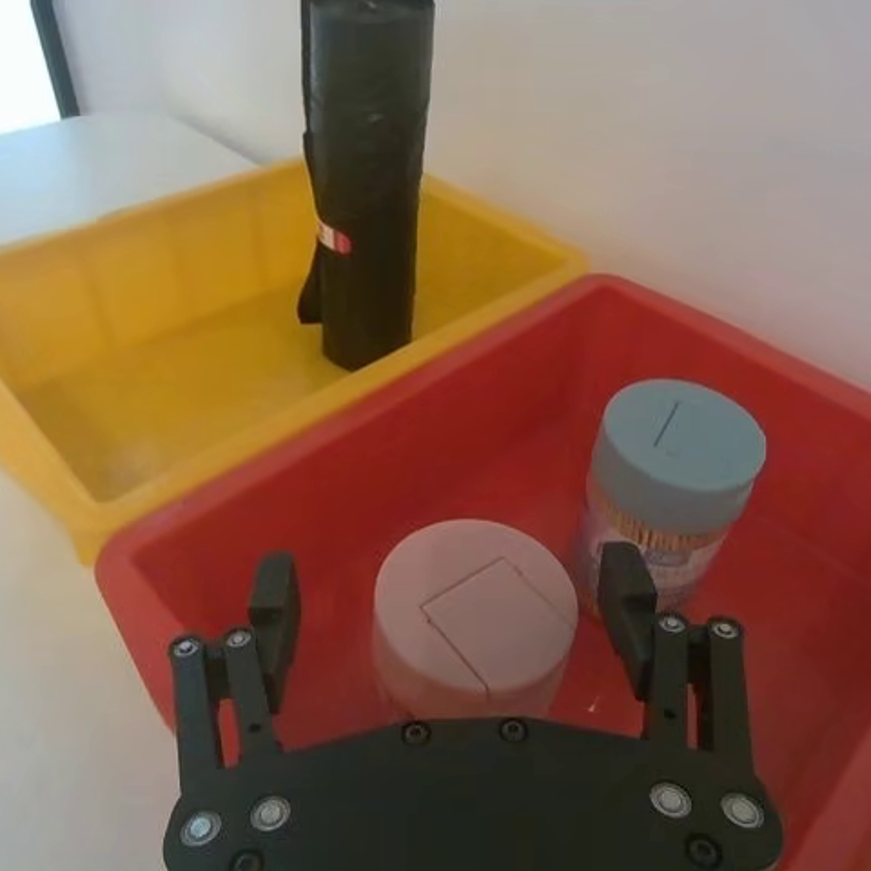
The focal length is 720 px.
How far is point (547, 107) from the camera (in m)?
0.349
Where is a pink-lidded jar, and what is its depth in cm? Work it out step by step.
Location: (474, 614)
Opposite edges: (372, 616), (577, 616)
Apparent size = 577 - 372 = 205 px
Real size: about 4.6 cm
Depth = focal length * real size / apparent size = 720 * 4.6 / 205 = 16.2 cm
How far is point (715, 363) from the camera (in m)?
0.280
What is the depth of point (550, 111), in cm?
34.9
